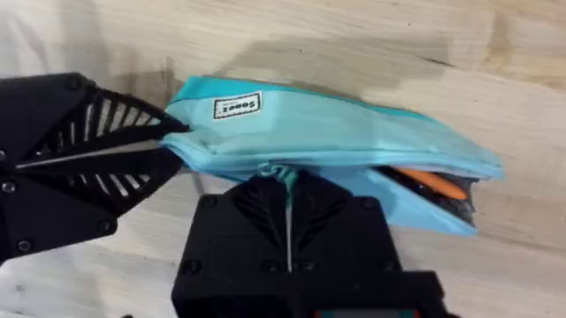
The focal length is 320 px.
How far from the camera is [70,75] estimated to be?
15.7 cm

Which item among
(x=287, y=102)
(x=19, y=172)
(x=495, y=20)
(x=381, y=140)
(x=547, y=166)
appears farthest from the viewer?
(x=547, y=166)

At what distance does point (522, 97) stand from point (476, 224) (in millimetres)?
114

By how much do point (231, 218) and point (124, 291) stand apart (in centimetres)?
23.9

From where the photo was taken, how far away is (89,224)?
167 millimetres

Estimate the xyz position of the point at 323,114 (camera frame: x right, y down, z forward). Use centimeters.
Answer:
(2.4, -2.6, 21.2)

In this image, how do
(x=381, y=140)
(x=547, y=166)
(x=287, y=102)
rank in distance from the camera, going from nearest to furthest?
(x=381, y=140), (x=287, y=102), (x=547, y=166)

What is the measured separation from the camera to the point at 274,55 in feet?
0.856

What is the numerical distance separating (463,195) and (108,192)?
9.07 inches

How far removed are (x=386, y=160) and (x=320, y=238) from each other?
86 millimetres

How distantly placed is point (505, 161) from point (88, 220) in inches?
12.13

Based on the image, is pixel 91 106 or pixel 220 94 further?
pixel 220 94

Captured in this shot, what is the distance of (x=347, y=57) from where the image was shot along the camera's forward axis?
0.853 feet

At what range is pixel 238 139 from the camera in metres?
0.199

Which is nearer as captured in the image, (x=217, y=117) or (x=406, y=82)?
(x=217, y=117)

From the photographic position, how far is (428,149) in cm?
19.6

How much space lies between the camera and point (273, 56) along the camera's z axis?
0.261 m

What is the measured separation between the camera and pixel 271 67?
263 mm

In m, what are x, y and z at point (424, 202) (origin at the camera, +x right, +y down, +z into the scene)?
(0.091, 0.032, 0.212)

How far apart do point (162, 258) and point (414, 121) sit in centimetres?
24.8

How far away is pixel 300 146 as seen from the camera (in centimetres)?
19.4

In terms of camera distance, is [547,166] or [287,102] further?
[547,166]

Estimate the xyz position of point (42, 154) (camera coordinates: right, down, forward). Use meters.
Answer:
(-0.119, 0.000, 0.158)
